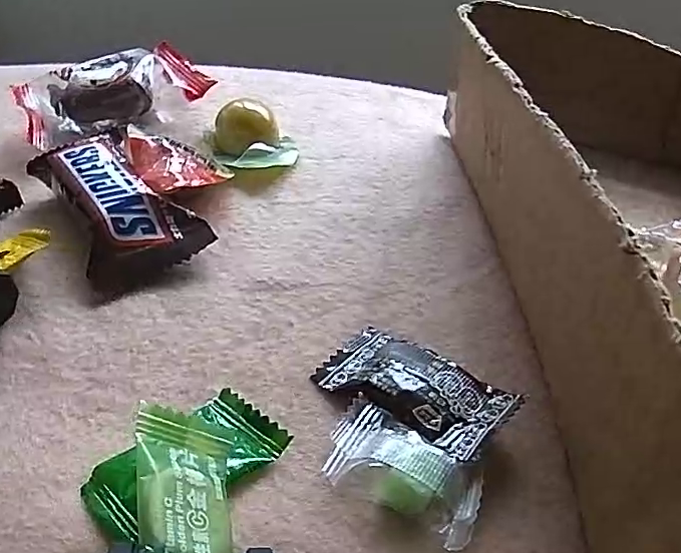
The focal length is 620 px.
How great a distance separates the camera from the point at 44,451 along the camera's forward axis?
134 millimetres

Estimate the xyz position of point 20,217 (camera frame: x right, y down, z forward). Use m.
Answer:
(-0.117, -0.026, 0.209)

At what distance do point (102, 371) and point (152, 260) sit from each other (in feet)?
0.138

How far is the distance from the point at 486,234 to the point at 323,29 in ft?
1.889

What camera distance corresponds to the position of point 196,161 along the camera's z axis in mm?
210

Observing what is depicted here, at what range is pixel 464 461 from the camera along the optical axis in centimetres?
13.6

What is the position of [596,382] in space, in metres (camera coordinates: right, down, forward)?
(0.060, 0.021, 0.134)

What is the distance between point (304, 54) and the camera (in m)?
0.743

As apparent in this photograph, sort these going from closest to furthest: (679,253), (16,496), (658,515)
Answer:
(658,515) → (16,496) → (679,253)

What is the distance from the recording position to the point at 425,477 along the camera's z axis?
13.0 centimetres

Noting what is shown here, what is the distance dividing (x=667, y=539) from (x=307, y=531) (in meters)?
0.077

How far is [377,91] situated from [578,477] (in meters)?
0.224

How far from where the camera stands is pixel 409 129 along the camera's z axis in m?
0.283

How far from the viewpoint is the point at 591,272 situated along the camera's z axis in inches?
5.26

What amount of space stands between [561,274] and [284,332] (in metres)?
0.079

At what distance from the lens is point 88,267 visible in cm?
17.9

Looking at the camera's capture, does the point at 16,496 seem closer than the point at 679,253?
Yes

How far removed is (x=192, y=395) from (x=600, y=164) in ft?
0.740

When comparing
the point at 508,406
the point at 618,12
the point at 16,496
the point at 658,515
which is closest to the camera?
the point at 658,515

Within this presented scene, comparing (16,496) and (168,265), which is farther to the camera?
(168,265)

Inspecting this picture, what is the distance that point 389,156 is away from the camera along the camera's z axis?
0.853 feet

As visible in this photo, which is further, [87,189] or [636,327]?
[87,189]

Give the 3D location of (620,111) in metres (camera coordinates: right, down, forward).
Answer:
(0.143, -0.087, 0.282)
